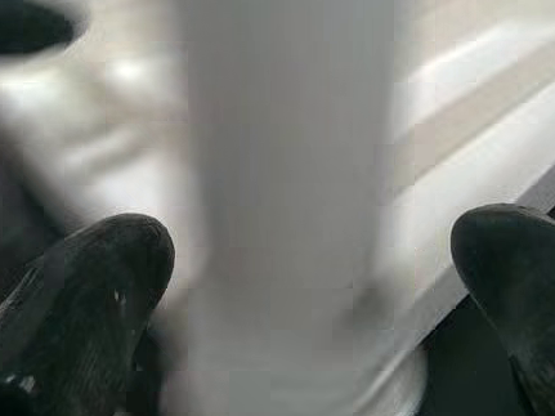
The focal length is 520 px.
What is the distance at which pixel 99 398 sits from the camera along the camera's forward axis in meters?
0.069

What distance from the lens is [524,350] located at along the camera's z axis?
7.7 cm

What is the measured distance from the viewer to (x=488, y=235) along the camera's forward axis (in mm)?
89

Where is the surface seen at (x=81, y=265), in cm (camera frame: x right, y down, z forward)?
(-2.8, 0.8, 7.4)

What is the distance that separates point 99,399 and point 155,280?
2.6cm

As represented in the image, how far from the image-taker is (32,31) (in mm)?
172

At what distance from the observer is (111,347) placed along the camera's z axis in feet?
0.237

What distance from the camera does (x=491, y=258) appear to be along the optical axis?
0.088m

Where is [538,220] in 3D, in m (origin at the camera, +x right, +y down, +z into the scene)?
(0.040, 0.002, 0.080)

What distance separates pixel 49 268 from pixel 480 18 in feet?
0.948

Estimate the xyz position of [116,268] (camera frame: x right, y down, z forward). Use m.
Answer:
(-0.024, 0.009, 0.079)

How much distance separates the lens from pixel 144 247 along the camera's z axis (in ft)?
0.292

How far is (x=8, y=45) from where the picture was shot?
0.567ft

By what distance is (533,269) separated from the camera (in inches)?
3.05
